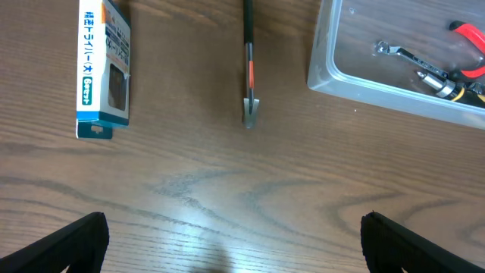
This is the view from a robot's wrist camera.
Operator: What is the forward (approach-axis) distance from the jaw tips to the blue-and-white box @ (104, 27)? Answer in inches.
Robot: 7.5 inches or so.
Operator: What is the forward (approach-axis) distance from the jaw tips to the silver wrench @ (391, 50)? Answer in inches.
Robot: 11.2 inches or so.
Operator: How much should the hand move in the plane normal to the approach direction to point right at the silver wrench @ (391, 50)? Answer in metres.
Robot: It's 0.203 metres to the right and 0.031 metres up.
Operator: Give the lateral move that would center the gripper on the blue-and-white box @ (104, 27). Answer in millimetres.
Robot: Estimate: 137 millimetres to the left.
